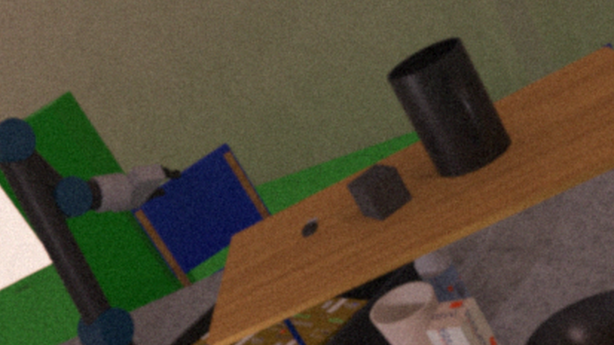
- Tell me by how much pixel (153, 341) is farther from the camera than the mug at pixel (446, 109).
- 35.8 inches
- camera to the cube at pixel (379, 192) longer than camera to pixel (115, 329)? True or false?
- false
- Distance to pixel (608, 341) exceeds distance to pixel (449, 191) by how much?
- 7.4 inches
- Give the depth of pixel (593, 296) relative to the camera.
- 38.5 inches
- From the camera, how far is pixel (249, 201)?
- 115.0 inches
- Where along the depth axis is pixel (189, 314), counting from the camera?
- 67.0 inches
- How far is the cube at pixel (379, 192) from the mug at pixel (446, 109)?
- 3.9 inches
